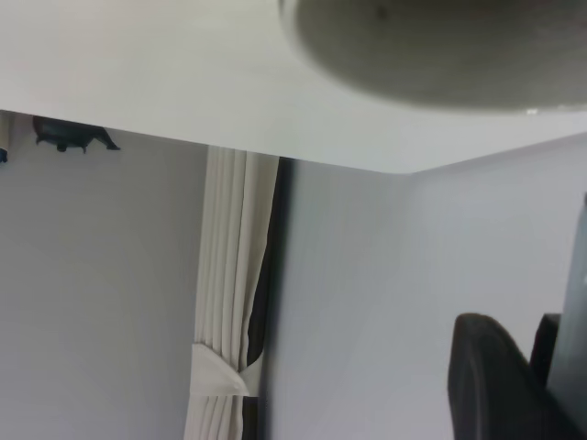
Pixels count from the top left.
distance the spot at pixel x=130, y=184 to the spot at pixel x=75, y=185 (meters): 0.12
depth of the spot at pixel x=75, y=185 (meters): 1.31
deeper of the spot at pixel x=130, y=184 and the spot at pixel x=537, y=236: spot at pixel x=130, y=184
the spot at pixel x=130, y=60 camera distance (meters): 0.39
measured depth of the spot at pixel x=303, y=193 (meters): 1.06
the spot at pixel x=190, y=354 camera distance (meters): 1.39
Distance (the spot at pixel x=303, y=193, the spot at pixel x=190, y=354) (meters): 0.57
